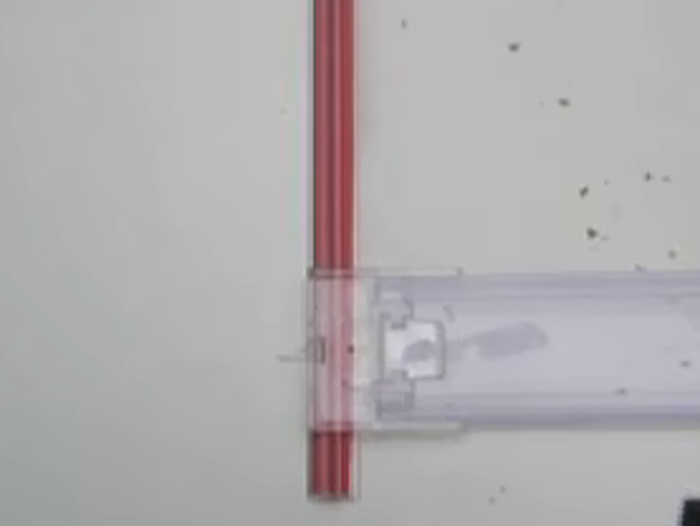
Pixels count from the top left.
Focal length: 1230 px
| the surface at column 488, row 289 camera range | 0.295m |
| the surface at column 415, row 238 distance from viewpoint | 0.299m |
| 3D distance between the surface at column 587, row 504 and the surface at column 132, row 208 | 0.130m |
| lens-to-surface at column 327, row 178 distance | 0.304m |
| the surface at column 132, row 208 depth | 0.307m |
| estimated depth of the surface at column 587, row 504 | 0.283m |
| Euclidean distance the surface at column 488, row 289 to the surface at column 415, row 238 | 0.022m |
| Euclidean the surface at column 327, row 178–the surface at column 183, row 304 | 0.047m |
